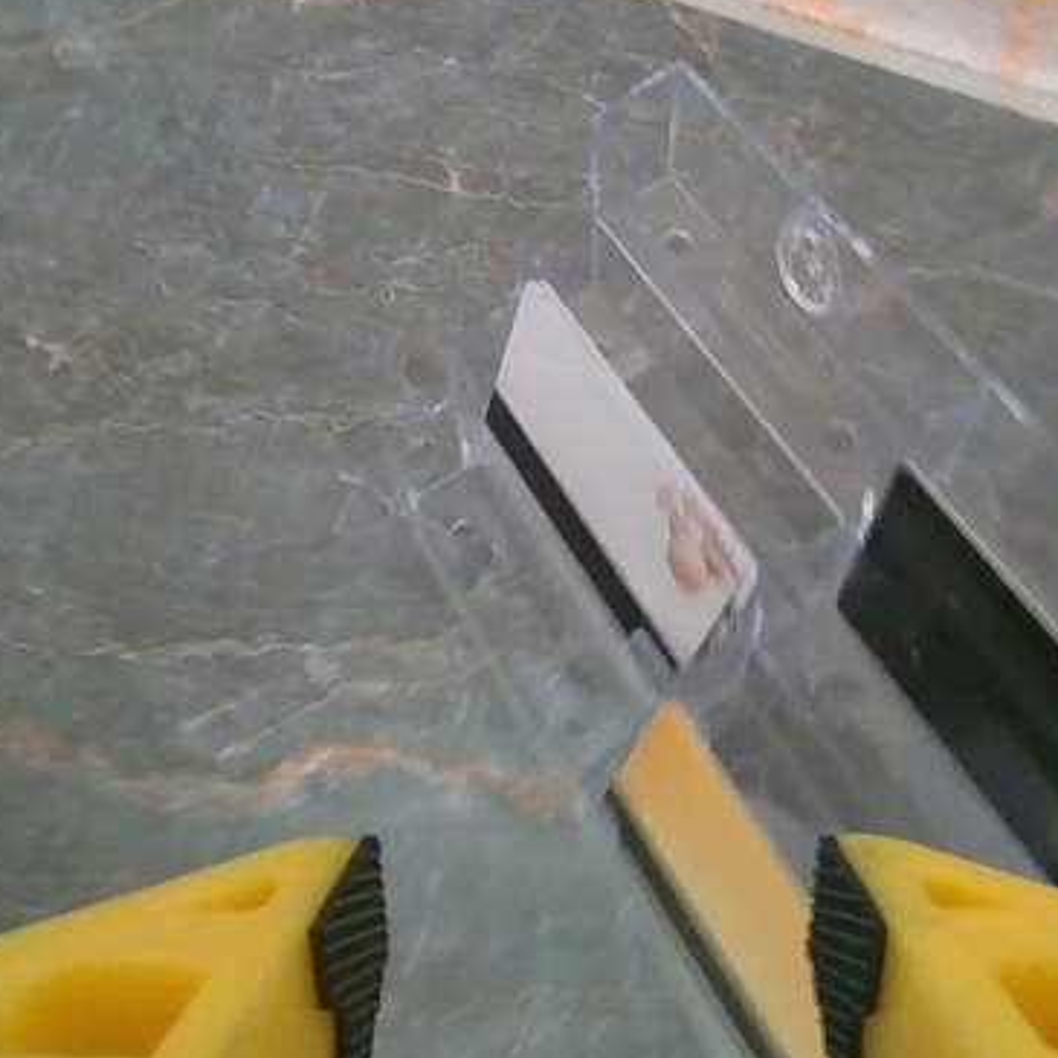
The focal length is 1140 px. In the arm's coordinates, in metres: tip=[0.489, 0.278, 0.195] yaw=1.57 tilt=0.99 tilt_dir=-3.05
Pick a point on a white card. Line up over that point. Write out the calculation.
White card: at (644, 505)
Spot straight below the gripper: (715, 1024)
Gap right in the picture ≈ -0.006 m
Gap up in the picture ≈ 0.094 m
Picture right, in the arm's axes = (cos(yaw), sin(yaw)) = (cos(1.57), sin(1.57)) = (0.001, 1.000)
Picture up, in the arm's axes = (-sin(yaw), cos(yaw)) = (-1.000, 0.001)
Move = gap right × picture right + gap up × picture up = -0.006 × (0.001, 1.000) + 0.094 × (-1.000, 0.001) = (-0.094, -0.006) m
Goal = tip + move = (0.489, 0.278) + (-0.094, -0.006) = (0.395, 0.272) m
Distance to move = √((-0.094)² + (-0.006)²) = 0.094 m
Lined up before the move (within 0.02 m)? 0.094 ≥ 0.02, so no
